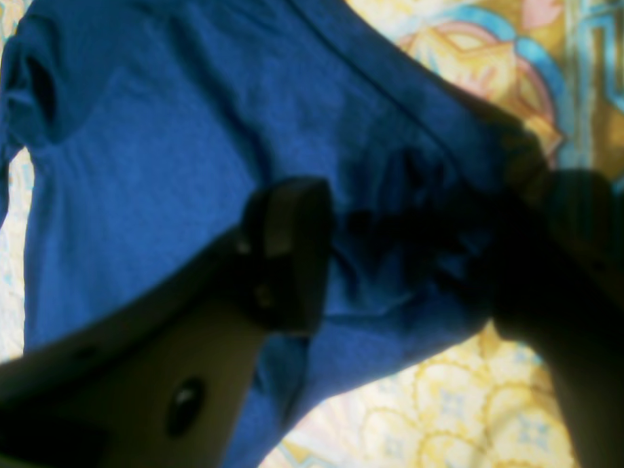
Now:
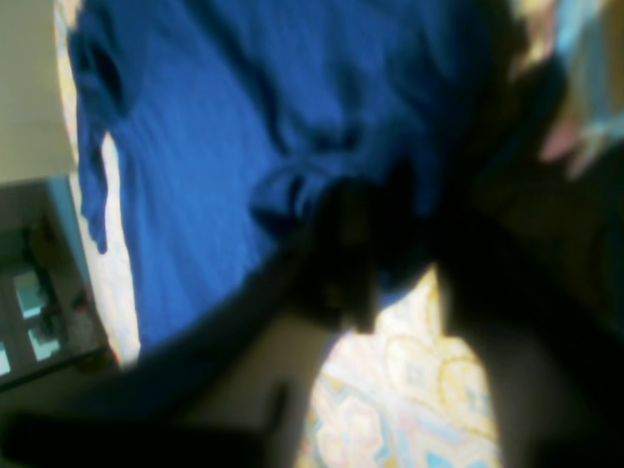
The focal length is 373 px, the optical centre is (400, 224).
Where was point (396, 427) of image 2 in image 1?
out of view
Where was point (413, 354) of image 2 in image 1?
[396, 428]
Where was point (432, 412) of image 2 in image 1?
out of view
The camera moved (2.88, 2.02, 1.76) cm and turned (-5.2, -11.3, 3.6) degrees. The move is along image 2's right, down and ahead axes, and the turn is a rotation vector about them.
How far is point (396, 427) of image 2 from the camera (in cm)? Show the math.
Match in image 1: out of view, so can't triangulate
Depth by eye ≈ 15.7 cm
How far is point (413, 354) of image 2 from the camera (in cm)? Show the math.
Match in image 1: (396, 428)
Lens distortion: small
With the camera's turn undone = (396, 428) rotated by (5.2, 11.3, -3.6) degrees = (481, 387)
Shift in x = 481 - 413 = 68 px
Pixels from centre = 481 - 400 = 81 px
Depth = (focal length · move right - pixels from centre · move ahead) / shift = (373 · 2.88 - 81 · 1.76) / 68 = (1074.24 - 142.56) / 68 = 931.68 / 68 = 13.7 cm
